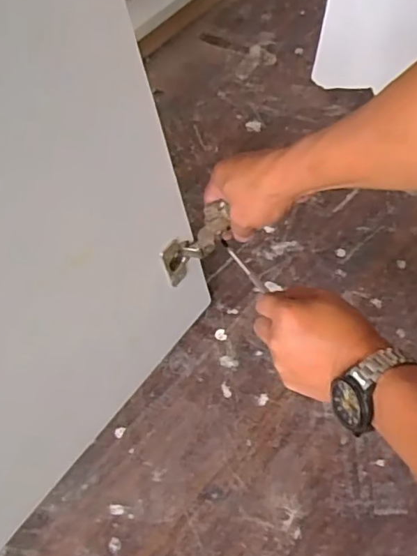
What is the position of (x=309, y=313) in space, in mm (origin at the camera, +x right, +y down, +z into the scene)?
(83, 29, 444)

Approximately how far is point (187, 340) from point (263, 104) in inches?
15.20

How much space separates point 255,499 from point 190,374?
146 mm

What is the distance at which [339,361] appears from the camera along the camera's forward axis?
0.432 m

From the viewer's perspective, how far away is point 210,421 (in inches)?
23.48

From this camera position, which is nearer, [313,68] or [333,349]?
[333,349]

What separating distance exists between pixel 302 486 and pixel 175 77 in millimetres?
610

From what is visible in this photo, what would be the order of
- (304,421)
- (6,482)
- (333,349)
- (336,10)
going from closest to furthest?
(333,349) < (6,482) < (304,421) < (336,10)

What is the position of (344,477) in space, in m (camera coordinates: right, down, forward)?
(0.139, 0.204, 0.567)

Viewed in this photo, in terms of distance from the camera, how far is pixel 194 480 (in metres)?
0.570

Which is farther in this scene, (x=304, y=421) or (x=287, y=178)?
(x=304, y=421)

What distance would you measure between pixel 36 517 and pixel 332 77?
0.688m

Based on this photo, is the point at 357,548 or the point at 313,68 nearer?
the point at 357,548

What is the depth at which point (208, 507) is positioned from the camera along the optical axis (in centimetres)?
55.9

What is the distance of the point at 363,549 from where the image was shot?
21.30 inches

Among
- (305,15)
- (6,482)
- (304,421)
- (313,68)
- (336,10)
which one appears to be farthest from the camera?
(305,15)

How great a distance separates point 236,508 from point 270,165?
346 mm

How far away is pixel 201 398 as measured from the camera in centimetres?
60.8

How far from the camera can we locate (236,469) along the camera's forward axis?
0.573 meters

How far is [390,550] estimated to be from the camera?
1.774 ft

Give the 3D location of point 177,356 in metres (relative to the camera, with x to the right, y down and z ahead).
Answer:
(-0.036, 0.091, 0.630)

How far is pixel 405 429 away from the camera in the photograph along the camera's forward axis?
1.176 ft

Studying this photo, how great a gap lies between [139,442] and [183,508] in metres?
0.080
